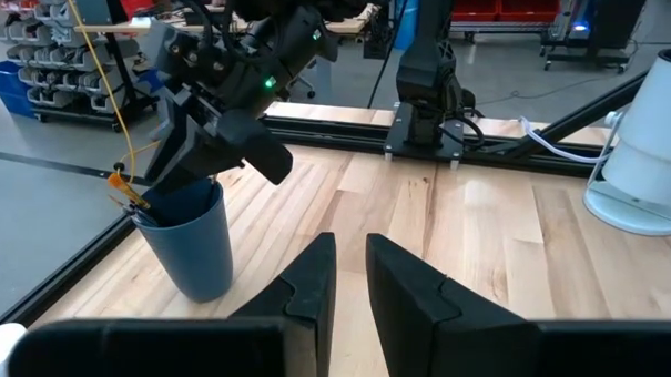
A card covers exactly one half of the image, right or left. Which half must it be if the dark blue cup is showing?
Right
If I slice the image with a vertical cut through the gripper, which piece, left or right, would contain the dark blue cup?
Left
